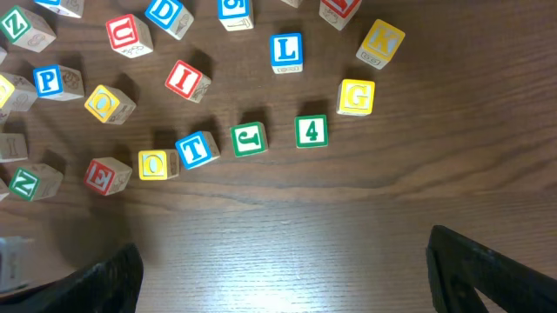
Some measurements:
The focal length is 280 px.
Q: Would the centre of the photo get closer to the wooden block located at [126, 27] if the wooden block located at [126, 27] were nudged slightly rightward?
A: yes
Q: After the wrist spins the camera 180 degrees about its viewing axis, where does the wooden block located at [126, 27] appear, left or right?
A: right
